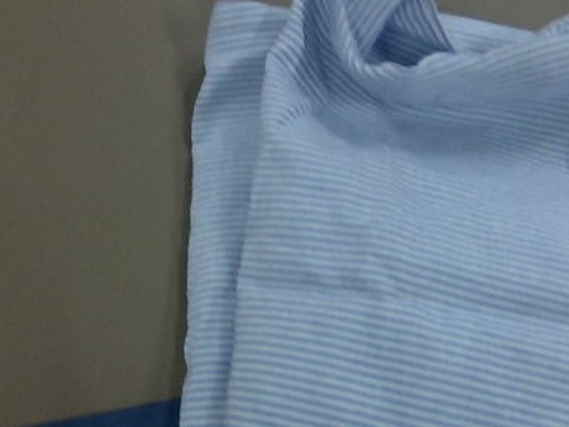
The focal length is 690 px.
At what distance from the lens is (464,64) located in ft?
0.763

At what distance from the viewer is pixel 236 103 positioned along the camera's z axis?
242 mm

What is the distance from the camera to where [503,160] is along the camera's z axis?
9.71 inches

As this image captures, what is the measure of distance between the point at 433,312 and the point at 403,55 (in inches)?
3.63

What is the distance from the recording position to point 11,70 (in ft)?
0.791

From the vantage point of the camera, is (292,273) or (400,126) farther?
(400,126)

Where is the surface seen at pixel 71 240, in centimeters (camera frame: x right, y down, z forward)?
(-6.8, 0.9, 22.1)

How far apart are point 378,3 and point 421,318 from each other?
102mm

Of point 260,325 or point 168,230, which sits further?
point 168,230

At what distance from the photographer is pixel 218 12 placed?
0.249 m

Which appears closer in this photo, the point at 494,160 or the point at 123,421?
the point at 123,421

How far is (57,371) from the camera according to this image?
0.204 metres

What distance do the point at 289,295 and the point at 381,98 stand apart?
7.7cm

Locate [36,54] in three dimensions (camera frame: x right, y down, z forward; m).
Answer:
(-0.087, -0.056, 0.246)

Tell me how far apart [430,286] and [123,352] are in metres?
0.097

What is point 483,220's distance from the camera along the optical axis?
0.753 feet

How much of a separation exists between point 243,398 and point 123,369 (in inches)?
1.60

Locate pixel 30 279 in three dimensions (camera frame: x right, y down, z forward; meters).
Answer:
(-0.078, 0.020, 0.214)

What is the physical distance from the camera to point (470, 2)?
306 millimetres

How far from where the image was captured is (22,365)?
203 mm

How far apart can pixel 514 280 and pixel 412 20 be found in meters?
0.093
